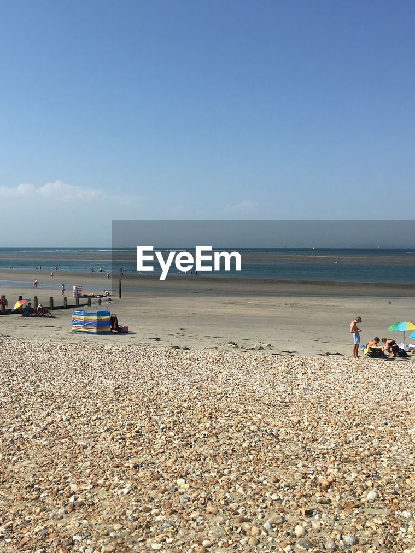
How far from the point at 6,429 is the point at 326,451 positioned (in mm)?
6075

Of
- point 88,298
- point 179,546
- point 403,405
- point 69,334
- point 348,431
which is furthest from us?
point 88,298

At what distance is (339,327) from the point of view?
2759 centimetres

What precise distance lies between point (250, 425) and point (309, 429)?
1159 mm

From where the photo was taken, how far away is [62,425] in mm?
10330

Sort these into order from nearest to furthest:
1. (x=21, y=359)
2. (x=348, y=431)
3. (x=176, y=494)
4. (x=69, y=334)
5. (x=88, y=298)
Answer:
(x=176, y=494)
(x=348, y=431)
(x=21, y=359)
(x=69, y=334)
(x=88, y=298)

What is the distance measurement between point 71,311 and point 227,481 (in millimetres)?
26358

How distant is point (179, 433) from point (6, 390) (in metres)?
5.49

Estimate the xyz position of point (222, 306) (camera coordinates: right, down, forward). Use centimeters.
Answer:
(109, 221, 3707)

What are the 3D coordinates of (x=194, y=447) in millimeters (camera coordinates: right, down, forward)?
(-228, 3041, 9149)

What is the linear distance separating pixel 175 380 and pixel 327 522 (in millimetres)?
7902

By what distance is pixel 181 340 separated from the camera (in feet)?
74.5

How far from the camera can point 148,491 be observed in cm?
753

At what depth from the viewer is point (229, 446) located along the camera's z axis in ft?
30.2

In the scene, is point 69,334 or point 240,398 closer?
point 240,398

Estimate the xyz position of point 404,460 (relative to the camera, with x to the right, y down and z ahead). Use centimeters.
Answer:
(329, 309, 876)

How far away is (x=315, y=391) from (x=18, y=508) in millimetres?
8341

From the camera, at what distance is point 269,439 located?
9.63m

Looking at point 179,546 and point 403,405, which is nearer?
point 179,546

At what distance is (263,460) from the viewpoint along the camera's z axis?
8634 millimetres

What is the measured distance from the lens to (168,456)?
8.79 m

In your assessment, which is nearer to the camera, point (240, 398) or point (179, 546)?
point (179, 546)

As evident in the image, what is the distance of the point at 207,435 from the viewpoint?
9.77 m
